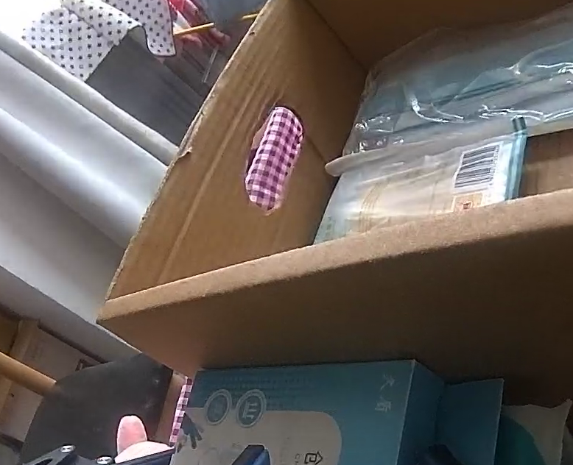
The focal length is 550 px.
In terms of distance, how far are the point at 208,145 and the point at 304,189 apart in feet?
0.226

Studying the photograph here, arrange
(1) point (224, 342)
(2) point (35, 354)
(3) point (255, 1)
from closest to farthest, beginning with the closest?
(1) point (224, 342)
(2) point (35, 354)
(3) point (255, 1)

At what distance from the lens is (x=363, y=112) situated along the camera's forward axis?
1.104 feet

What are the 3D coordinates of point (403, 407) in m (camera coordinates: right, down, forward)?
(0.030, 0.044, 0.132)

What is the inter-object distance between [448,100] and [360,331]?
189 mm

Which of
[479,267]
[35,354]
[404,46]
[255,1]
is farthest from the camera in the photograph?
[255,1]

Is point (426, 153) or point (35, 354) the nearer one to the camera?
point (426, 153)

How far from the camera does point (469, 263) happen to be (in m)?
0.107

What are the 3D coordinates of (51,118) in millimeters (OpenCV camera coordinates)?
(-486, -248, 1044)

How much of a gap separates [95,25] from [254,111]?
1174 mm

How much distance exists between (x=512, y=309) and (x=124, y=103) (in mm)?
1354

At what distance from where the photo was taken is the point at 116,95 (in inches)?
52.02

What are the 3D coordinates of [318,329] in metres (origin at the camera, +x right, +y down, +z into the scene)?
(0.008, 0.026, 0.144)

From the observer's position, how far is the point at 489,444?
0.126 meters

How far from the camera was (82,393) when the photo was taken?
0.587 meters

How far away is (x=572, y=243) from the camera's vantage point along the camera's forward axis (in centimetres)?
9.1

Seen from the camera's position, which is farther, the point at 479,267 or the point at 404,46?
the point at 404,46

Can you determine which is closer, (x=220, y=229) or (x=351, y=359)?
(x=351, y=359)

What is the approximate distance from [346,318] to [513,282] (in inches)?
1.78

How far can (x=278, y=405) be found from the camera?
0.160m

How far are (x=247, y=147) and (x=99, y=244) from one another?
0.931 m

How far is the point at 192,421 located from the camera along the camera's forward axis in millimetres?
182

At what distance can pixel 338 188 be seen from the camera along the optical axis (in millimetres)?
312
